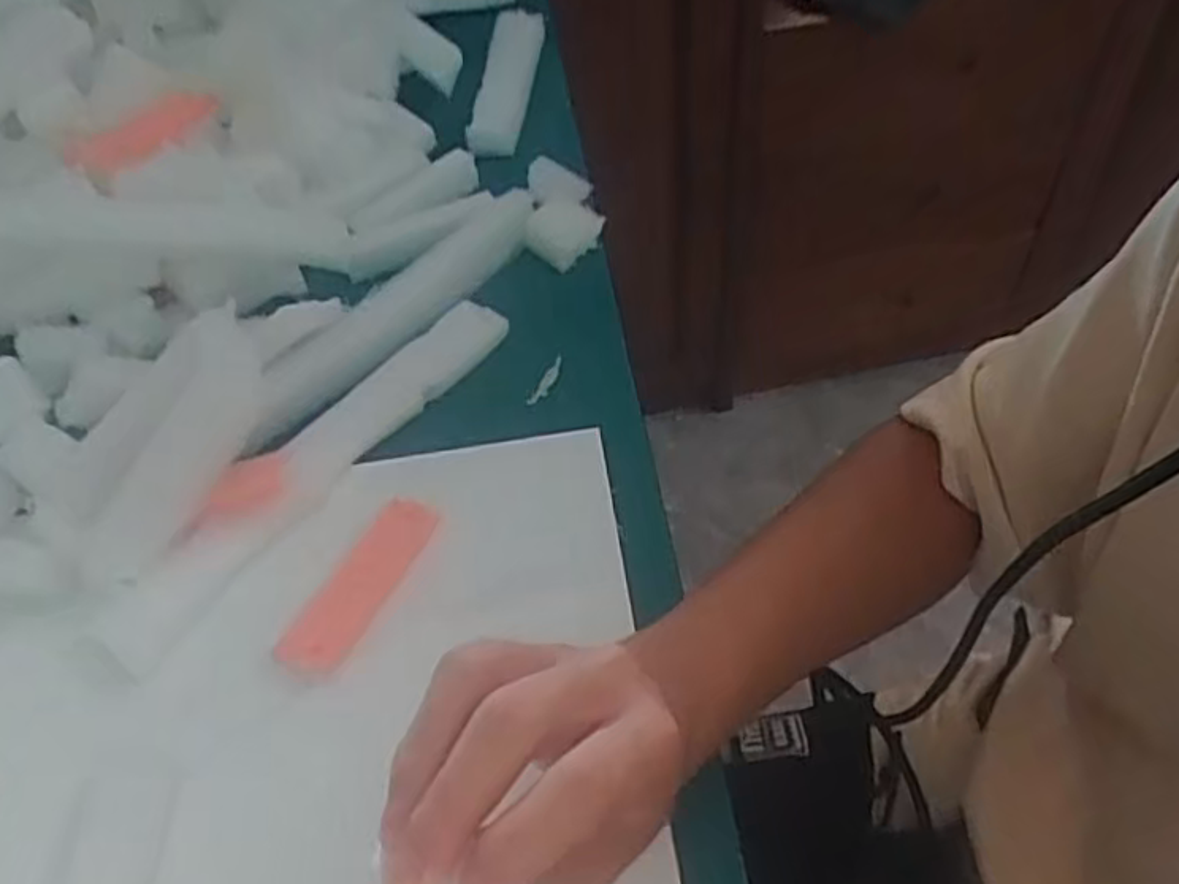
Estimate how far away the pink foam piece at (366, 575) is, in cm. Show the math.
Opposite edges: (426, 504), (295, 669)
Actual size ≈ 9.1 cm
Size in pixels = √((426 − 295)² + (669 − 504)²) = 211 px
Focal length ≈ 980 px
Depth = focal length × actual size / size in pixels = 980 × 9.1 / 211 = 42.3 cm
